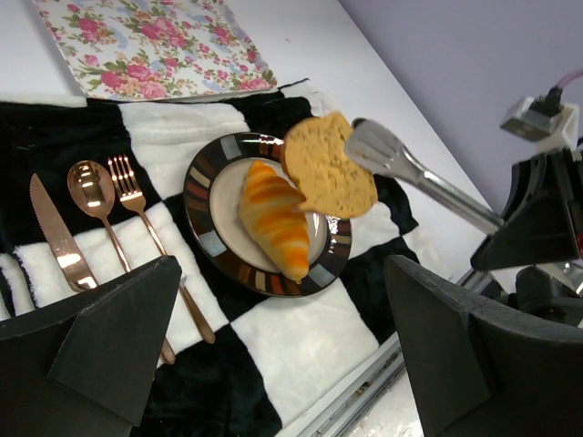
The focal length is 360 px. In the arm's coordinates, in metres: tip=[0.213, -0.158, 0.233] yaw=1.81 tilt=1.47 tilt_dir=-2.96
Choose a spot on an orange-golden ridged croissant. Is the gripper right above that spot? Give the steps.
Orange-golden ridged croissant: at (278, 228)
Going straight down, the gripper lands at: (171, 358)
Gap right in the picture ≈ 0.083 m
Gap up in the picture ≈ 0.136 m
Picture right, in the arm's axes = (cos(yaw), sin(yaw)) = (cos(1.81), sin(1.81)) = (-0.237, 0.972)
Picture up, in the arm's axes = (-sin(yaw), cos(yaw)) = (-0.972, -0.237)
Move = gap right × picture right + gap up × picture up = 0.083 × (-0.237, 0.972) + 0.136 × (-0.972, -0.237) = (-0.152, 0.048) m
Goal = tip + move = (0.213, -0.158) + (-0.152, 0.048) = (0.061, -0.110) m
Length of the move = √((-0.152)² + 0.048²) = 0.159 m
Lined up (within 0.02 m)? 0.159 ≥ 0.02, so no
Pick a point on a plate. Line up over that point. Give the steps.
Plate: at (217, 170)
Going straight down, the gripper lands at: (171, 358)
Gap right in the picture ≈ 0.014 m
Gap up in the picture ≈ 0.211 m
Picture right, in the arm's axes = (cos(yaw), sin(yaw)) = (cos(1.81), sin(1.81)) = (-0.237, 0.972)
Picture up, in the arm's axes = (-sin(yaw), cos(yaw)) = (-0.972, -0.237)
Move = gap right × picture right + gap up × picture up = 0.014 × (-0.237, 0.972) + 0.211 × (-0.972, -0.237) = (-0.208, -0.036) m
Goal = tip + move = (0.213, -0.158) + (-0.208, -0.036) = (0.005, -0.194) m
Length of the move = √((-0.208)² + (-0.036)²) = 0.211 m
Lined up to begin with (within 0.02 m)? 0.211 ≥ 0.02, so no
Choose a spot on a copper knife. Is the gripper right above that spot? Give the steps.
Copper knife: at (76, 269)
Going straight down, the gripper lands at: (171, 358)
Gap right in the picture ≈ -0.093 m
Gap up in the picture ≈ 0.064 m
Picture right, in the arm's axes = (cos(yaw), sin(yaw)) = (cos(1.81), sin(1.81)) = (-0.237, 0.972)
Picture up, in the arm's axes = (-sin(yaw), cos(yaw)) = (-0.972, -0.237)
Move = gap right × picture right + gap up × picture up = -0.093 × (-0.237, 0.972) + 0.064 × (-0.972, -0.237) = (-0.040, -0.106) m
Goal = tip + move = (0.213, -0.158) + (-0.040, -0.106) = (0.173, -0.264) m
Length of the move = √((-0.040)² + (-0.106)²) = 0.113 m
Lined up (within 0.02 m)? 0.113 ≥ 0.02, so no
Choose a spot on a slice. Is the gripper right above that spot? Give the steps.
Slice: at (339, 188)
Going straight down, the gripper lands at: (171, 358)
Gap right in the picture ≈ 0.116 m
Gap up in the picture ≈ 0.154 m
Picture right, in the arm's axes = (cos(yaw), sin(yaw)) = (cos(1.81), sin(1.81)) = (-0.237, 0.972)
Picture up, in the arm's axes = (-sin(yaw), cos(yaw)) = (-0.972, -0.237)
Move = gap right × picture right + gap up × picture up = 0.116 × (-0.237, 0.972) + 0.154 × (-0.972, -0.237) = (-0.177, 0.076) m
Goal = tip + move = (0.213, -0.158) + (-0.177, 0.076) = (0.036, -0.082) m
Length of the move = √((-0.177)² + 0.076²) = 0.193 m
Lined up (within 0.02 m)? 0.193 ≥ 0.02, so no
